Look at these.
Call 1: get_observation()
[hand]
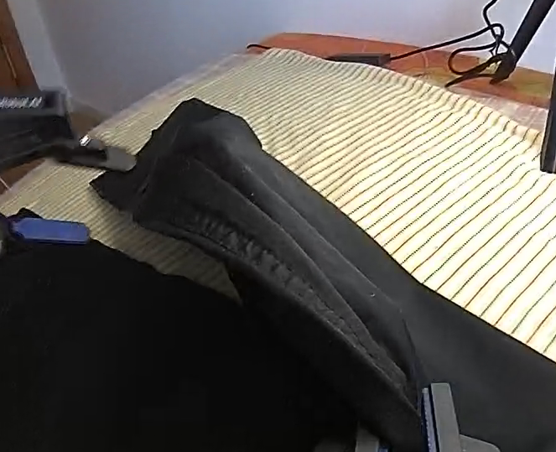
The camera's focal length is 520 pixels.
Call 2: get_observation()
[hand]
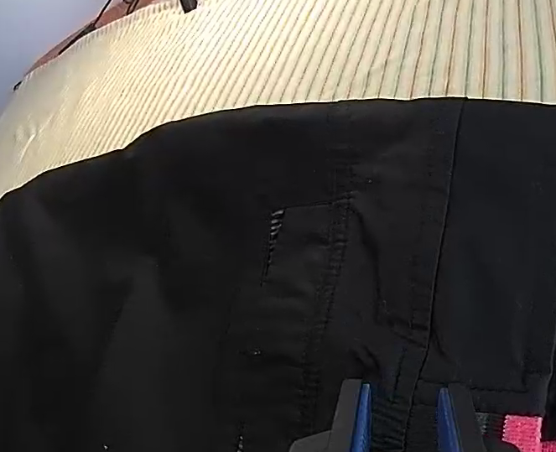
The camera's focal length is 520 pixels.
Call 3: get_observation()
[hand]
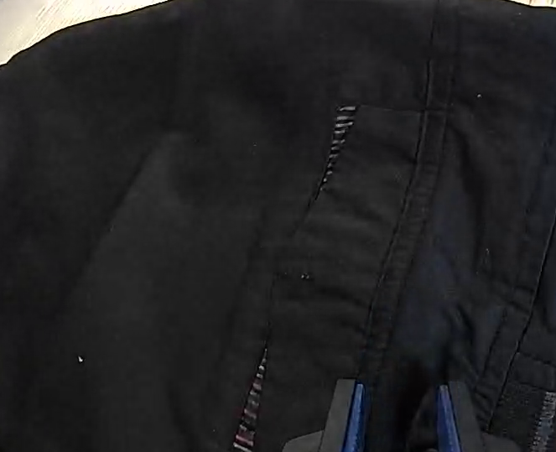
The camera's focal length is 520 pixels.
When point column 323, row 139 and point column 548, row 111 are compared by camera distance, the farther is point column 323, row 139.
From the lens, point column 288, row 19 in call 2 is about 34.7 cm away.
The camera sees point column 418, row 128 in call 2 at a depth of 17.9 cm.
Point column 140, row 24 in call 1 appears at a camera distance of 97.0 cm.
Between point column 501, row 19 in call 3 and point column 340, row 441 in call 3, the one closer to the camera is point column 340, row 441 in call 3.
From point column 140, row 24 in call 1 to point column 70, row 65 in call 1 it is 57.7 cm.
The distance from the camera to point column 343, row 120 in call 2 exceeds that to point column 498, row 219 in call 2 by 4.6 cm.
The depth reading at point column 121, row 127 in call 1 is 51.8 cm.
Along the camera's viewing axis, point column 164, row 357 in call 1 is 25.1 cm out.
